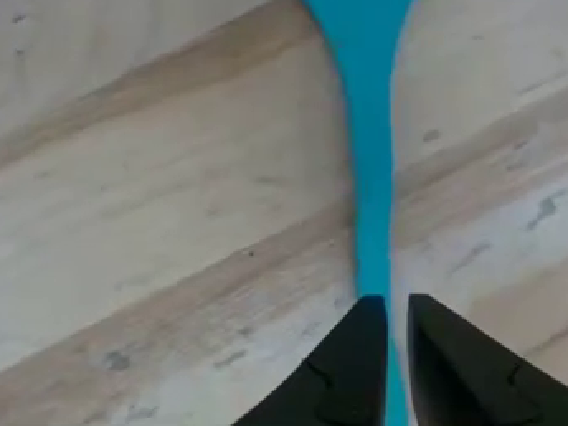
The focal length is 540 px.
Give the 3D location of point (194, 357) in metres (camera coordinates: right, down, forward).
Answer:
(-0.023, 0.037, 0.139)

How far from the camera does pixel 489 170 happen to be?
127 mm

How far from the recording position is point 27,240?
0.408 ft

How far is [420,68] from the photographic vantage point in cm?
11.5

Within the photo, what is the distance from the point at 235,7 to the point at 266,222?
0.047 meters

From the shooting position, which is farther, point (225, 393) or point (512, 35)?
point (225, 393)

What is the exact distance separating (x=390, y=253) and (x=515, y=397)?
0.073m

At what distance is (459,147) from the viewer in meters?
0.124

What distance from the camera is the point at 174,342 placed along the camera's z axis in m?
0.137

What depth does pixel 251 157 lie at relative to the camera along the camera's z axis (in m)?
0.121

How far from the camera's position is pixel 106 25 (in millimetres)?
109

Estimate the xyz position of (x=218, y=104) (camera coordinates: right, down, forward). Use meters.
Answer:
(-0.014, -0.023, 0.116)

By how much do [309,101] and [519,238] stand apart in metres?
0.067

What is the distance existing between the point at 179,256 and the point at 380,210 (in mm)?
48

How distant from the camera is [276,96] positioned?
11.5 centimetres

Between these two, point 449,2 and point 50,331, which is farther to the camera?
point 50,331

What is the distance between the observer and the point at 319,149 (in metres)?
0.120

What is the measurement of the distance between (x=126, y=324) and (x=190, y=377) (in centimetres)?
2.2

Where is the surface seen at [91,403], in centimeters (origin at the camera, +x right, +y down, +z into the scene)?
(-4.9, 4.9, 14.2)

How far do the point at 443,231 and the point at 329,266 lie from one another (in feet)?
0.099

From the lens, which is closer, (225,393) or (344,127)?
(344,127)
